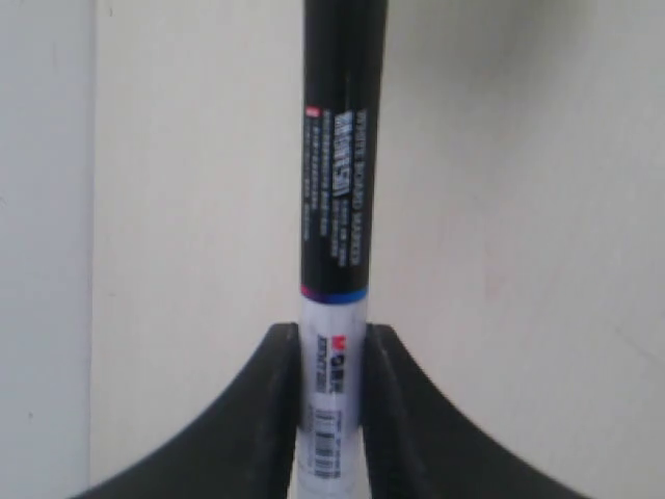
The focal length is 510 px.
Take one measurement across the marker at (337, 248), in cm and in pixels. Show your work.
Real size ≈ 1.3 cm
Edges: (301, 248), (369, 249)
Size in the image = sqrt((369 - 301)^2 + (249 - 248)^2) = 68 px
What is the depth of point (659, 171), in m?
0.113
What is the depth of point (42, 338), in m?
0.275
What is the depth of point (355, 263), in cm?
9.9
